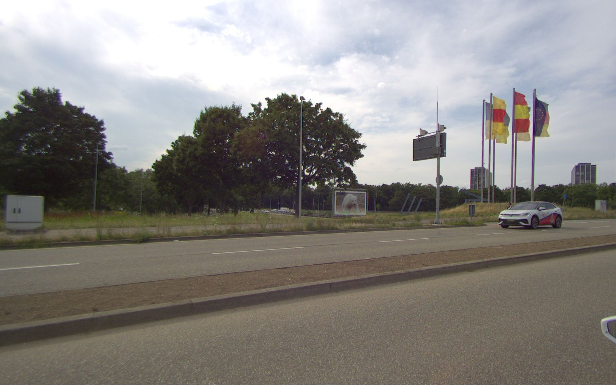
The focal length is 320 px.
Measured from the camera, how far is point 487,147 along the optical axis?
55.6m

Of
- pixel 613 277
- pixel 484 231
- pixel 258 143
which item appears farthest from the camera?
pixel 258 143

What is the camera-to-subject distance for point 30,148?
33.0 metres

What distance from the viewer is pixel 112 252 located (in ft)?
27.4

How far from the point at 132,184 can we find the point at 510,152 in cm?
8082

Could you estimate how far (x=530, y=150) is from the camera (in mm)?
53074

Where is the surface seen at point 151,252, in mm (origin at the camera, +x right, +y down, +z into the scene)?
(-4313, 1492, 8594)

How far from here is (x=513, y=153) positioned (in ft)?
195

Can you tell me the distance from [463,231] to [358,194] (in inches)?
2241

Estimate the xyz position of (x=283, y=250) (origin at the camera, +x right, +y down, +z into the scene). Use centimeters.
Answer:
(-75, 148, 880)

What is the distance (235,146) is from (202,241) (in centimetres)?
2110

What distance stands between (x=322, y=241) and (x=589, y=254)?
24.1 feet

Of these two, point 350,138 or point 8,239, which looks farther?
point 350,138

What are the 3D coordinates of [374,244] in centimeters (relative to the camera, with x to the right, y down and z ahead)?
(199, 150, 985)

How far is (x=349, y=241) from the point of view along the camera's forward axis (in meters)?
10.6

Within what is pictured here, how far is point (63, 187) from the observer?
38318 mm

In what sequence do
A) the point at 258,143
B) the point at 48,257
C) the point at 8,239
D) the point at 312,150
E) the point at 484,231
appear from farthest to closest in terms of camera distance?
the point at 312,150 → the point at 258,143 → the point at 484,231 → the point at 8,239 → the point at 48,257

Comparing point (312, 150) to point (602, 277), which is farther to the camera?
point (312, 150)

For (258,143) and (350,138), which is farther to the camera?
(350,138)

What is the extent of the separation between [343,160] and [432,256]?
2580 cm

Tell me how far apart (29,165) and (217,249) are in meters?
34.6

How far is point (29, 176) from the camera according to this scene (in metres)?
35.5

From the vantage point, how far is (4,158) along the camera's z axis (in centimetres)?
3114
